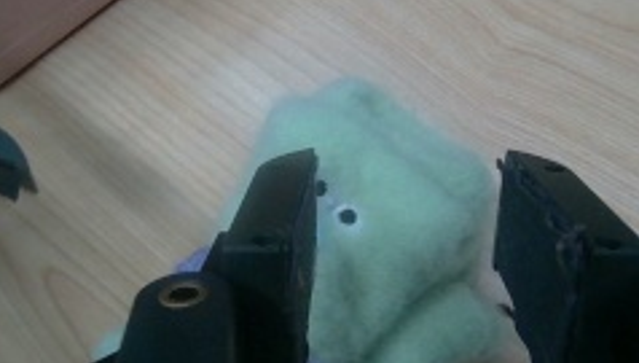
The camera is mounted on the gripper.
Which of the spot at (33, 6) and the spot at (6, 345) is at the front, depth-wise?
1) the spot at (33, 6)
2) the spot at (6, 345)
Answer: 2) the spot at (6, 345)
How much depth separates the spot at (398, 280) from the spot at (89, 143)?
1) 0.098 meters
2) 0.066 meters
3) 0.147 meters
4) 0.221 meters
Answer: 1) 0.098 meters
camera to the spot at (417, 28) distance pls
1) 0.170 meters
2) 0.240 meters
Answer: 2) 0.240 meters
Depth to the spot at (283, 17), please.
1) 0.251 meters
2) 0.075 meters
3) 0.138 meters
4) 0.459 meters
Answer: 1) 0.251 meters
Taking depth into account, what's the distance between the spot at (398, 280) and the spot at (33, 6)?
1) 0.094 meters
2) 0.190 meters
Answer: 2) 0.190 meters
